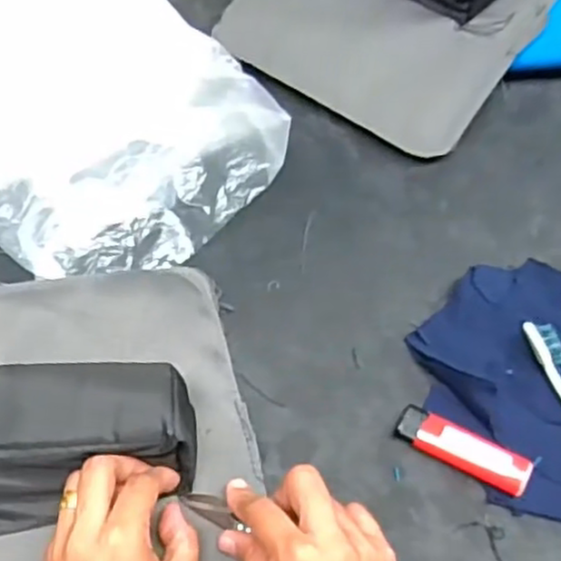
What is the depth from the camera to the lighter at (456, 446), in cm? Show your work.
Opposite edges: (399, 417), (529, 482)
Real size across the view ≈ 9.0 cm
Size in pixels = √((529 - 399)² + (482 - 417)²) = 145 px
Focal length ≈ 700 px
Distance from the camera = focal length × real size / size in pixels = 700 × 9.0 / 145 = 43.4 cm
